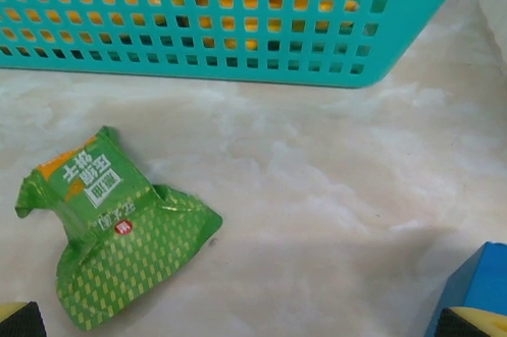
Discarding the one that sits higher in the picture, which of the blue lego near <502, 283> or the green wrapper is kept?
the blue lego
If only the left half of the picture were blacked out, would the green wrapper be mostly blacked out too?
yes
From the camera's view, would pushing the blue lego near <502, 283> on its left side make it slide toward the green wrapper?
no
If this image is rotated 90 degrees clockwise, would the blue lego near <502, 283> end up above or below the gripper?
below
